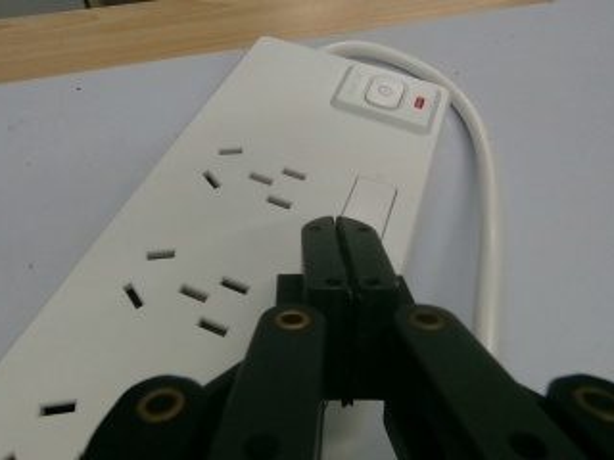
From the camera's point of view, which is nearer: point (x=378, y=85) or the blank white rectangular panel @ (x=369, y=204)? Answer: The blank white rectangular panel @ (x=369, y=204).
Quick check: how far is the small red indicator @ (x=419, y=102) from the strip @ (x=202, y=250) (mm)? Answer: 100 millimetres.
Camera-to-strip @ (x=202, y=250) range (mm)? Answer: 119 millimetres.
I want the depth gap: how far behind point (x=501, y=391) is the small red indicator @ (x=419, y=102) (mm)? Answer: 104 millimetres.
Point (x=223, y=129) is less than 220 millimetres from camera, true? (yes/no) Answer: Yes.
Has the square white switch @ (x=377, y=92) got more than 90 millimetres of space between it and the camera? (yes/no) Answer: Yes.
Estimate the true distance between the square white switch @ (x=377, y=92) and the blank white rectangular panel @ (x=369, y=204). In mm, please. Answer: 53 millimetres.
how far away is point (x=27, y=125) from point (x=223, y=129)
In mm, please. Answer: 94 millimetres.
